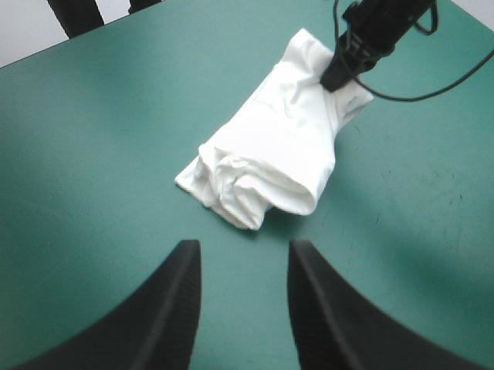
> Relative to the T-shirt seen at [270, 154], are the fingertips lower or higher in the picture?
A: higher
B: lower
B
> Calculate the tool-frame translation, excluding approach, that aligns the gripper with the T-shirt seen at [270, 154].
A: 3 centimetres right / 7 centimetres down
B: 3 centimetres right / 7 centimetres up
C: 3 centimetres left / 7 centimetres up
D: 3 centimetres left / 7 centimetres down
A
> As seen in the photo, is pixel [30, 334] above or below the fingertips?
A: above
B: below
B
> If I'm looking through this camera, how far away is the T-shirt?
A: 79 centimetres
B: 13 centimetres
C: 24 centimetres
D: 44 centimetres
D
